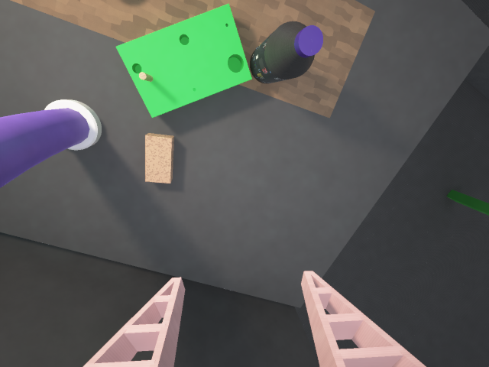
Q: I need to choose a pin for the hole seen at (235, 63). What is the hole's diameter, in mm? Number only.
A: 29
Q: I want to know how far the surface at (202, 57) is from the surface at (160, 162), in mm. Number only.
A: 208
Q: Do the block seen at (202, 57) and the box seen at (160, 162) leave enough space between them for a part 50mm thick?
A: Nope
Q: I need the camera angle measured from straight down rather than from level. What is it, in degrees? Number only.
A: 23
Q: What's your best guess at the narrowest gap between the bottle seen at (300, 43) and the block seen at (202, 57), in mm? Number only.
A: 12
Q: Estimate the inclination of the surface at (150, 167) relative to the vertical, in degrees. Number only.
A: 90
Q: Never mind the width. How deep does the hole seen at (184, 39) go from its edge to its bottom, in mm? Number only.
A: 19
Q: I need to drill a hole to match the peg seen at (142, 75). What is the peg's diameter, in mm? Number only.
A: 10
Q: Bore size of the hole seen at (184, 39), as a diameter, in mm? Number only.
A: 16
